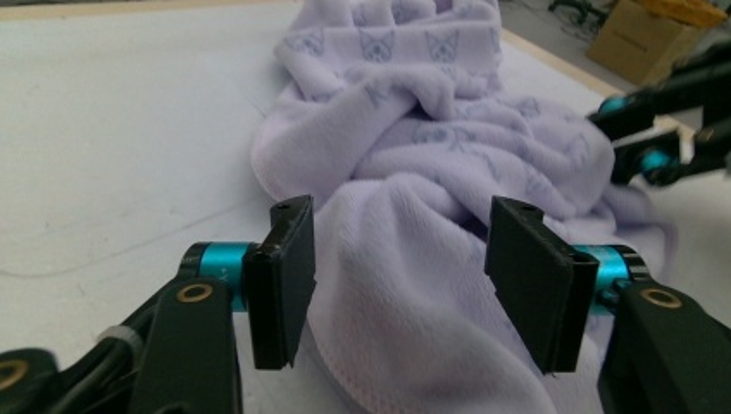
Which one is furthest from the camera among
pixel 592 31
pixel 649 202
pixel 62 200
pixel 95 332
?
pixel 592 31

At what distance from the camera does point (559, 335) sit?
72 mm

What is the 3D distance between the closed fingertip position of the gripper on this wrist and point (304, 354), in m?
0.066

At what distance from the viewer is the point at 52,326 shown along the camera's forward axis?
0.430 feet

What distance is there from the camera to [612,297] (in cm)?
7.4

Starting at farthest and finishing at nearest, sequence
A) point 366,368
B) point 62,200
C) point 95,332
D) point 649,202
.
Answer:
point 649,202
point 62,200
point 95,332
point 366,368

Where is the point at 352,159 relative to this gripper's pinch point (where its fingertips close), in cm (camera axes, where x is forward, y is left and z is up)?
(7.0, 1.6, 3.0)

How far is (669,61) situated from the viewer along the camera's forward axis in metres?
2.235

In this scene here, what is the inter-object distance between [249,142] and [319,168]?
0.064 meters

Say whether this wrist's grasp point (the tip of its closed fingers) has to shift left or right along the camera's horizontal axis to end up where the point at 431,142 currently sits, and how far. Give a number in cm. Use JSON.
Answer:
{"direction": "right", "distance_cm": 2.3}

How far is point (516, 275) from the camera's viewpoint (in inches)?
3.45

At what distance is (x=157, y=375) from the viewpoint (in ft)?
0.158

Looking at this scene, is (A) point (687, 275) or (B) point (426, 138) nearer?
(B) point (426, 138)

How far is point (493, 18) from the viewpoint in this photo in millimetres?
294

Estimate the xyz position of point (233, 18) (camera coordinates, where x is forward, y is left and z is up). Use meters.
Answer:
(0.331, 0.118, 0.168)

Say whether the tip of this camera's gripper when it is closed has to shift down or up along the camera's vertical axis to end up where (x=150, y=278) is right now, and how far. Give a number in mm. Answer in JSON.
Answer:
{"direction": "down", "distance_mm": 22}

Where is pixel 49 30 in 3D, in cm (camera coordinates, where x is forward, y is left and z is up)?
(25.9, 22.1, 12.3)

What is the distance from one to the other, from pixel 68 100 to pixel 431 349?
0.242 m

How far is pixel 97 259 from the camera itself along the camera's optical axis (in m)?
0.151

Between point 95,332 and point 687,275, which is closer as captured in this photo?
point 95,332

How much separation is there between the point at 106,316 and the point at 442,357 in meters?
0.123

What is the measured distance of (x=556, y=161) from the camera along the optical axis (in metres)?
0.194

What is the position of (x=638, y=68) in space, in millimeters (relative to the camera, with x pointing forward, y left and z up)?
(2239, -1646, 836)

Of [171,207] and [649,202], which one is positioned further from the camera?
[649,202]

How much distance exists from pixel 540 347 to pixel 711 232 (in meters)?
0.267

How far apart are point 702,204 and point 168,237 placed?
0.355m

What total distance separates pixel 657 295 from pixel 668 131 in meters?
0.181
